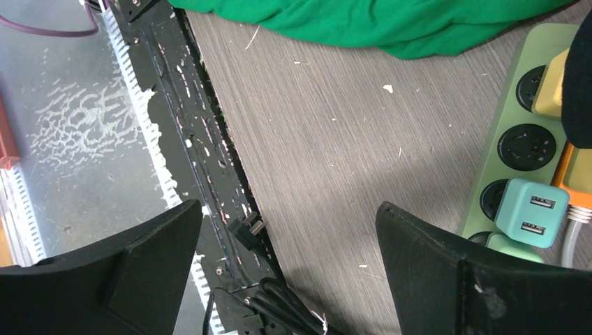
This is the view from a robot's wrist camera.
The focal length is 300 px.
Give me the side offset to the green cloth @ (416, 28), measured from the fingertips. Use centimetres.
11.1 to the right
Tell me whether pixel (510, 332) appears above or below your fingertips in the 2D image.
below
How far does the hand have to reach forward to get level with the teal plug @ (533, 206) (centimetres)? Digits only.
2.3
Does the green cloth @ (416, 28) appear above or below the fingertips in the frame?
above
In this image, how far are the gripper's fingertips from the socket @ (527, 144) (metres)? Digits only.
0.204
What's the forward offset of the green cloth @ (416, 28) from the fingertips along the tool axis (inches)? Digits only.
7.1
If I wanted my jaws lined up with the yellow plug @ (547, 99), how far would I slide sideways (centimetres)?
17.3 to the right
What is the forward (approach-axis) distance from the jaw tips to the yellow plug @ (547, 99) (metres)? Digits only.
0.081
